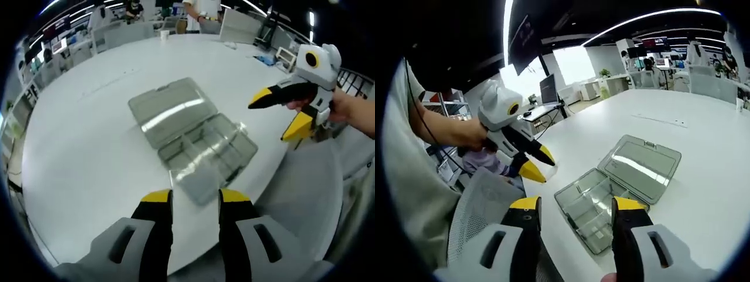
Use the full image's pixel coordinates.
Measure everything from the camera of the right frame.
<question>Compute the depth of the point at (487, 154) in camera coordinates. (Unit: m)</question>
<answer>0.871m.</answer>
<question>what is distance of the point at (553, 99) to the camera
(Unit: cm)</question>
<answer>94.0cm.</answer>
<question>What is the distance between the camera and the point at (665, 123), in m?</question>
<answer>0.403m.</answer>
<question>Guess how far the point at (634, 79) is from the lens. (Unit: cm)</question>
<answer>172.4cm.</answer>
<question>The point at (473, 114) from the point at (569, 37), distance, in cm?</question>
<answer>422.4cm.</answer>
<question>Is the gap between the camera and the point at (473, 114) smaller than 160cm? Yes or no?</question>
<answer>No.</answer>
